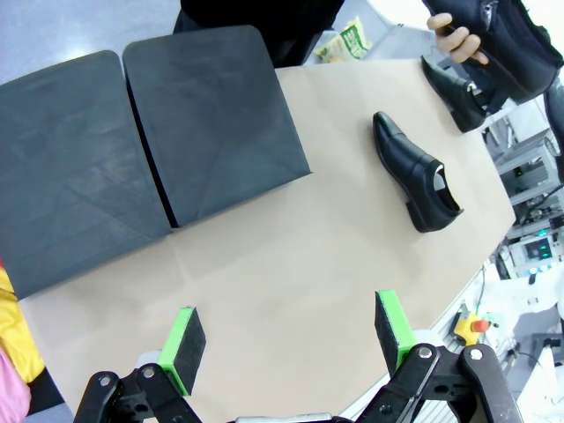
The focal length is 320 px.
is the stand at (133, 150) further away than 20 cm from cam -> yes
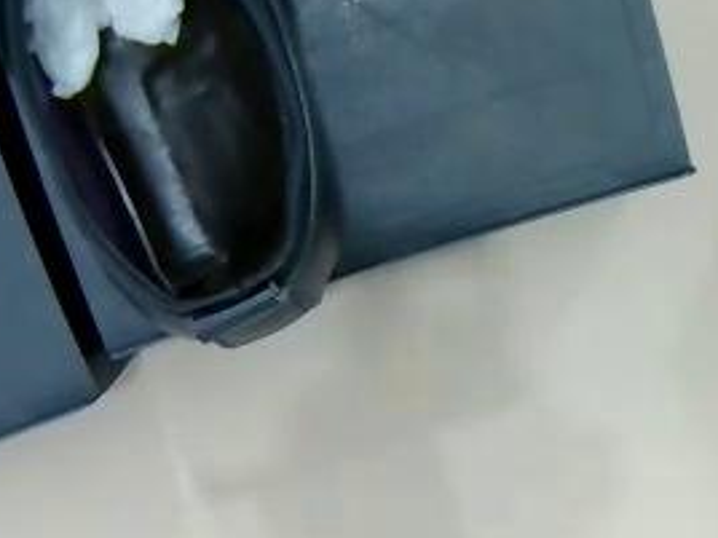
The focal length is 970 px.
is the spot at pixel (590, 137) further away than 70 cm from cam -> no
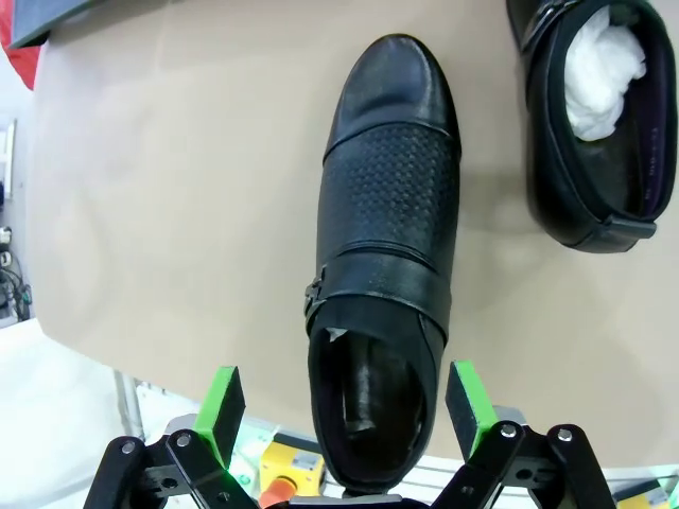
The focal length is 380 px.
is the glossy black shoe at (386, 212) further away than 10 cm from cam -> yes
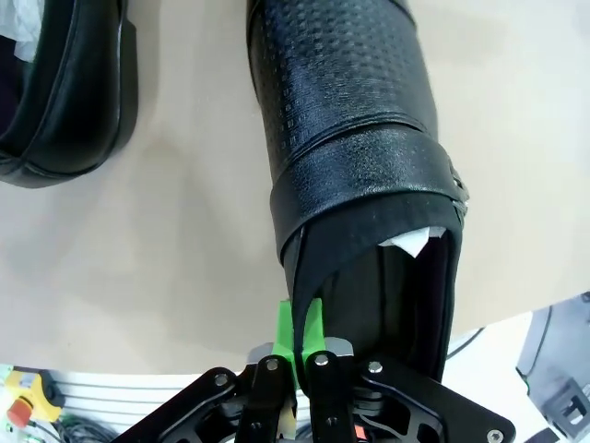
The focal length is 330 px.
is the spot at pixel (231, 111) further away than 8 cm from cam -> yes
